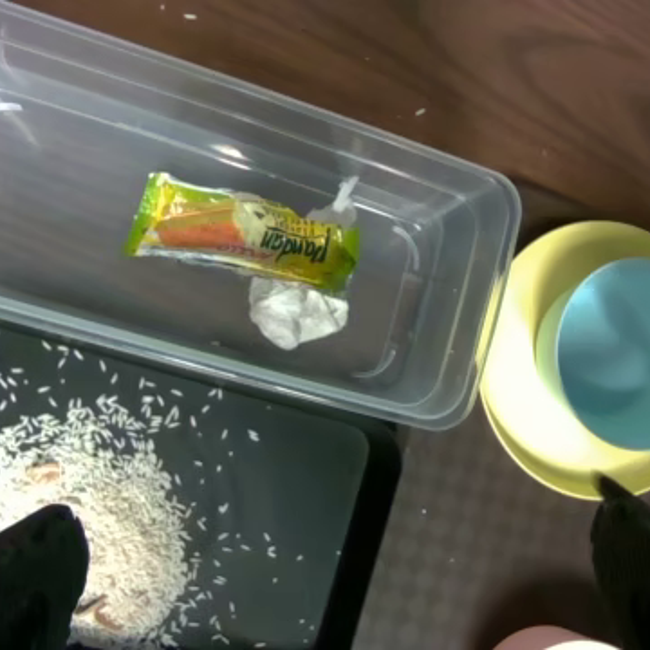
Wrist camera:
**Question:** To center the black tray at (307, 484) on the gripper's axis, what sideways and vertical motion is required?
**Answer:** It's 0.7 inches left and 7.2 inches down in the gripper's frame.

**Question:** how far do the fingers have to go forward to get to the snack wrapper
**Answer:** Estimated 10.2 inches.

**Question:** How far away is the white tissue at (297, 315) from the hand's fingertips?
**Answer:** About 9.8 inches.

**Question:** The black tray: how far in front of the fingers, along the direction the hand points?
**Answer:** That'd be 8.7 inches.

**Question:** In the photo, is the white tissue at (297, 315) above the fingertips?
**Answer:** Yes.

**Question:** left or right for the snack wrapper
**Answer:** Hmm, left.

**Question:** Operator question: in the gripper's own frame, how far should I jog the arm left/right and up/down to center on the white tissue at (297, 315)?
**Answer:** Go 0.8 inches left and 2.8 inches down.

